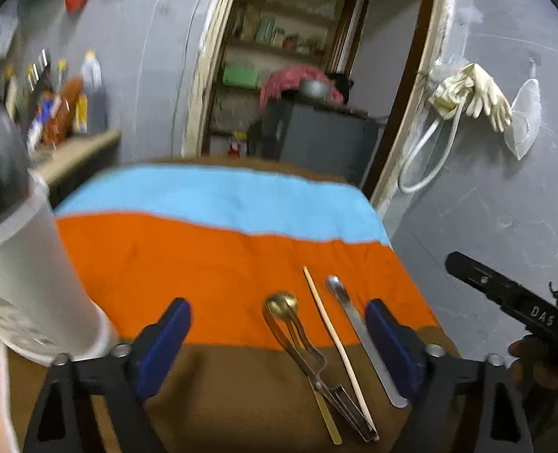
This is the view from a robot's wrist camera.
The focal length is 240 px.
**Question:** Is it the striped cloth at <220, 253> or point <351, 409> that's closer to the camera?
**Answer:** point <351, 409>

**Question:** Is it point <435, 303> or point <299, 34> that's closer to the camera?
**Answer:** point <435, 303>

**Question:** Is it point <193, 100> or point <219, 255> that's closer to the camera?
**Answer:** point <219, 255>

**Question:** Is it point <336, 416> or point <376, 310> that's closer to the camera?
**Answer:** point <376, 310>

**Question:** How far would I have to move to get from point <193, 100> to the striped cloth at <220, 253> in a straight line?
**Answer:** Close to 21.1 inches.

